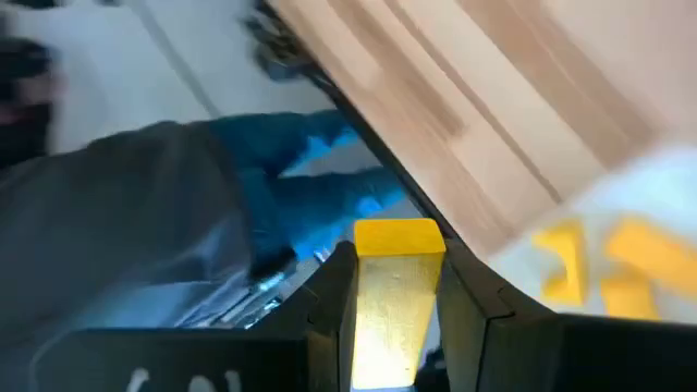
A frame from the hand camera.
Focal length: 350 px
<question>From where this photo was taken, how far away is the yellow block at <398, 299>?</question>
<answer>approximately 0.103 m</answer>
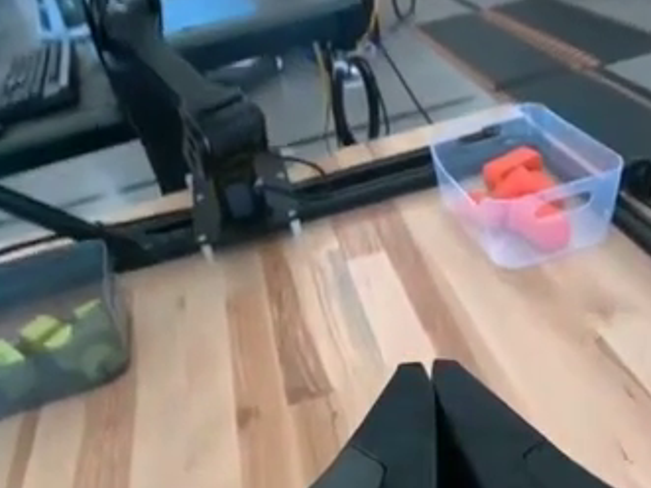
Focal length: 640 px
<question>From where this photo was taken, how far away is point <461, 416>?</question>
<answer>approximately 0.081 m</answer>
